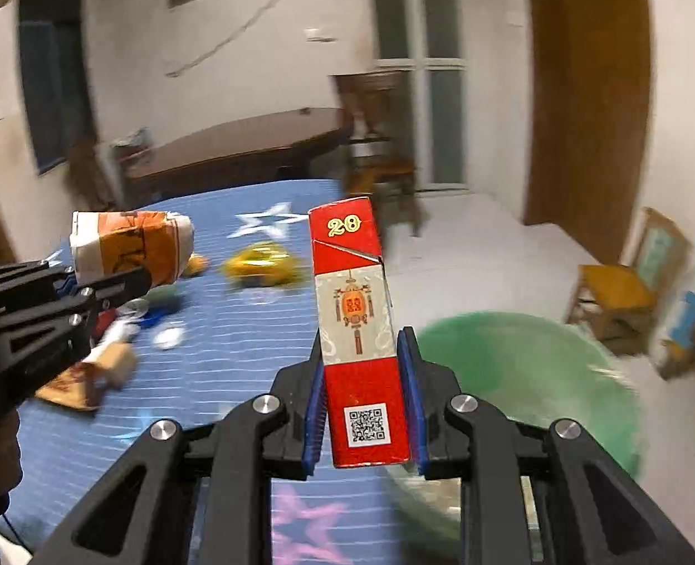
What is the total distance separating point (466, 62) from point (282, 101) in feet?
4.174

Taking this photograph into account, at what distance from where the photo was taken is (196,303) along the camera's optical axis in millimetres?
415

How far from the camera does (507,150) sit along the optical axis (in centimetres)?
193.9

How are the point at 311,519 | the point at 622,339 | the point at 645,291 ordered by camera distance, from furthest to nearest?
the point at 622,339
the point at 645,291
the point at 311,519

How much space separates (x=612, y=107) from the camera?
3.493 feet

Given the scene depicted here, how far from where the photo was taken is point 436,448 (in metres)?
0.069

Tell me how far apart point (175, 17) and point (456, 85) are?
201.1 cm

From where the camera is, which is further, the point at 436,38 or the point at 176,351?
the point at 436,38

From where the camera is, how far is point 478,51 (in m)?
1.801

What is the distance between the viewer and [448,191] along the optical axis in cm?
241.0

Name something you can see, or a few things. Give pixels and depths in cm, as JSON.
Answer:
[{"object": "dark wooden table", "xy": [241, 152], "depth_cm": 109.1}, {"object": "green-lined bin", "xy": [531, 380], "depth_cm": 33.1}]

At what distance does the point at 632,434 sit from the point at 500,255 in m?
1.599

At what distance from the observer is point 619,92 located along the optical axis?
976 millimetres

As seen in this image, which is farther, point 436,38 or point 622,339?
point 436,38

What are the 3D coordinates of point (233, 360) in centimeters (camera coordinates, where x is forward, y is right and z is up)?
(32.7, -11.5, -8.0)

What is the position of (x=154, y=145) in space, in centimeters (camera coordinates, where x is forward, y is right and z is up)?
(203.4, -140.4, 95.0)

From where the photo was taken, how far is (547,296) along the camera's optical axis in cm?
134.0

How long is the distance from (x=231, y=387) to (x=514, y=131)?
2128 mm
